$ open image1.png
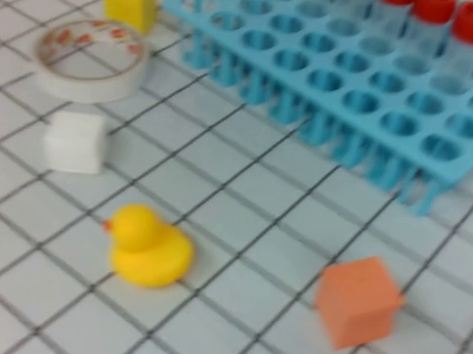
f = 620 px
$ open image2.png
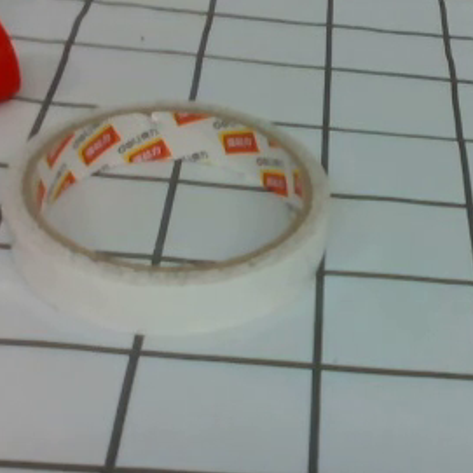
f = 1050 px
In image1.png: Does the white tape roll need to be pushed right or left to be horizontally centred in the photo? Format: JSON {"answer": "right"}
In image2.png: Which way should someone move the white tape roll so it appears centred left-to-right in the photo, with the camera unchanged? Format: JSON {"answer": "right"}
